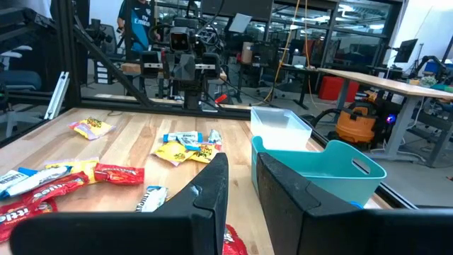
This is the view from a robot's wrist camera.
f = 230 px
Operator: In a horizontally flipped print of this photo, which half, left or right, should you tell a friend to check for the part of the teal bin @ (338, 168)?
Robot: left
Operator: Where, right or left, would the red candy @ (124, 176) be in a left-right mirrored copy of the picture?
Robot: right
Operator: If you covered the left half of this photo with your hand, would most of the red candy @ (124, 176) still be visible?
Robot: no
